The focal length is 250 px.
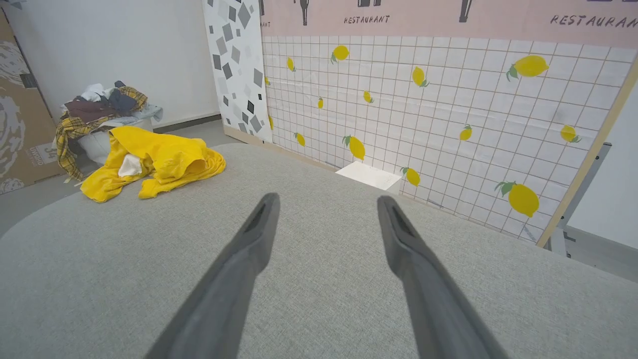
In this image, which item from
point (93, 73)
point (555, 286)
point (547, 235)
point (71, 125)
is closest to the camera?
point (555, 286)

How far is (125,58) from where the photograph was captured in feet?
4.795

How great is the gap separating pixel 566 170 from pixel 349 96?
2.280ft

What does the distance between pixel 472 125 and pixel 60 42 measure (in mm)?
1986

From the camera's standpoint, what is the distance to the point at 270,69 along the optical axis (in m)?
1.183

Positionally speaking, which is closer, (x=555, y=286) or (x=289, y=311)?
(x=289, y=311)

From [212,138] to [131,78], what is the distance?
2.006 feet

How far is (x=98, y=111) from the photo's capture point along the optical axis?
1132mm

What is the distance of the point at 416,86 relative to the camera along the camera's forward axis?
0.786 m

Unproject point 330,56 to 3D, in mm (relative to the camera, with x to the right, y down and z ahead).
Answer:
(40, -474, 949)

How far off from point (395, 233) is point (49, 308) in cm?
38.5

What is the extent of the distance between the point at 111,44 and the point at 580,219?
235.7 cm

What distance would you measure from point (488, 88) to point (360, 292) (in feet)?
2.275

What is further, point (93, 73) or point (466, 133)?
point (93, 73)

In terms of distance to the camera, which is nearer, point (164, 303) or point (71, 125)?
point (164, 303)

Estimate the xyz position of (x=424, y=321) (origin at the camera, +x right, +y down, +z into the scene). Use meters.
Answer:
(0.027, 0.037, 0.063)

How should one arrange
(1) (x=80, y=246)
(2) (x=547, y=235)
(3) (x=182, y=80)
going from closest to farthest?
(1) (x=80, y=246) < (2) (x=547, y=235) < (3) (x=182, y=80)

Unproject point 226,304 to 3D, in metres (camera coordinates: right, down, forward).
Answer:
(-0.025, 0.034, 0.066)

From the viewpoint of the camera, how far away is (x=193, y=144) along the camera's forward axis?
17.50 inches

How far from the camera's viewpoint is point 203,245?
0.314 metres

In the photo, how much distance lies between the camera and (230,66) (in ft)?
4.517

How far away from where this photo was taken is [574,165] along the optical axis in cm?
60.3

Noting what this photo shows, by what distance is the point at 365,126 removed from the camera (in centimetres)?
96.4
